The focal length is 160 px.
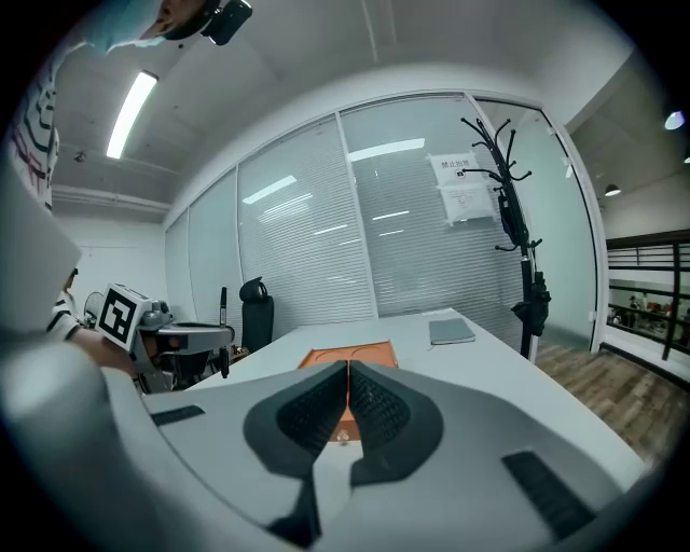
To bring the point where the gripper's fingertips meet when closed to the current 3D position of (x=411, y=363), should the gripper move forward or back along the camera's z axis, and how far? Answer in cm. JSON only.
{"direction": "forward", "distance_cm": 32.7}

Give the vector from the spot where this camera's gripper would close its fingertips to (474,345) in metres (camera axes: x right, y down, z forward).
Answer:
(0.414, 0.159, 0.314)

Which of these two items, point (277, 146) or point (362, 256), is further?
point (277, 146)

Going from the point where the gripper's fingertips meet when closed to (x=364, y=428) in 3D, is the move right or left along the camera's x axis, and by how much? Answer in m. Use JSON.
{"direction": "right", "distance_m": 0.017}

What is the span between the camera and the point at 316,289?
110.3cm

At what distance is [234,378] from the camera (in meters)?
0.46

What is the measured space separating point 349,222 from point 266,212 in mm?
719

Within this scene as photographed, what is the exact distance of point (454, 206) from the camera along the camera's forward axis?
84.1 cm

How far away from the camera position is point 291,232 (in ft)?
3.73

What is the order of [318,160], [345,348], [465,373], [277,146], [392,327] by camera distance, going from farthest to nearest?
[277,146] > [318,160] > [392,327] > [345,348] > [465,373]

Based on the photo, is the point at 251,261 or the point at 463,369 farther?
the point at 251,261

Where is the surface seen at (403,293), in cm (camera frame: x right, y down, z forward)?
(34.5, 9.0, 96.5)

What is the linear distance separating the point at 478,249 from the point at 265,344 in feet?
4.72

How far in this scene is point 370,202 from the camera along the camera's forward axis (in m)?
0.99

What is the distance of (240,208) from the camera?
1282 mm

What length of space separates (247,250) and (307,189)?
28.74 inches

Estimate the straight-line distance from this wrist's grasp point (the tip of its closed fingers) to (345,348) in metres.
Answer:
0.40

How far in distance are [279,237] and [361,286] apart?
2.365 feet

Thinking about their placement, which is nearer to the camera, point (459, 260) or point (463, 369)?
point (463, 369)

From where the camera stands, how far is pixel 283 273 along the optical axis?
1.17 meters

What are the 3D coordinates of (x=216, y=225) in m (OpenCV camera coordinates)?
(-1.388, -0.565, 1.402)

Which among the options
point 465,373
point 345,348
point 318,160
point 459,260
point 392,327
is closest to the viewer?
point 465,373

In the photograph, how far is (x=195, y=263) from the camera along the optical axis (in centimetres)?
154.6

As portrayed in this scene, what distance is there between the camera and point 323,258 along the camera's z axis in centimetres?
107.8

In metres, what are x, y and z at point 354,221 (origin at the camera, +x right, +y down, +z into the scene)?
(0.043, -0.372, 1.012)

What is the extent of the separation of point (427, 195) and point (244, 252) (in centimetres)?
148.6

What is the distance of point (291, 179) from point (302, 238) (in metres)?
0.51
